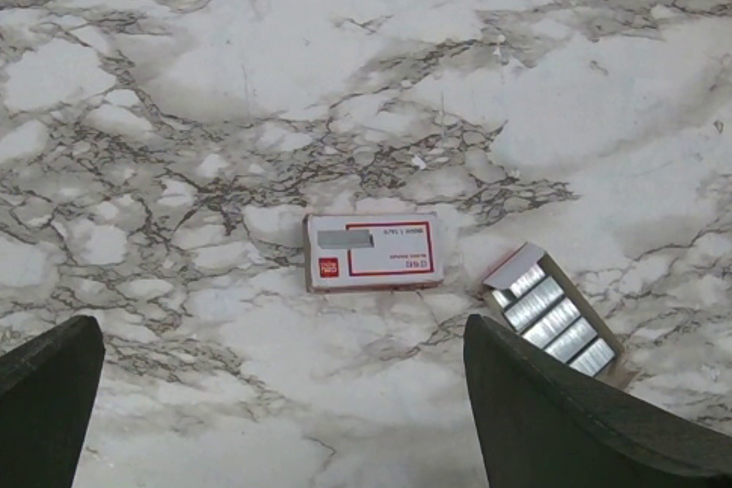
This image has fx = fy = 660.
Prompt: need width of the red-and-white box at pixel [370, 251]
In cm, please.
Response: 3.8 centimeters

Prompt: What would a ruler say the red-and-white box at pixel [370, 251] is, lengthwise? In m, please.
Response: 0.066 meters

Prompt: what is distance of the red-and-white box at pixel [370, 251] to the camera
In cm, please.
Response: 32.8 centimeters

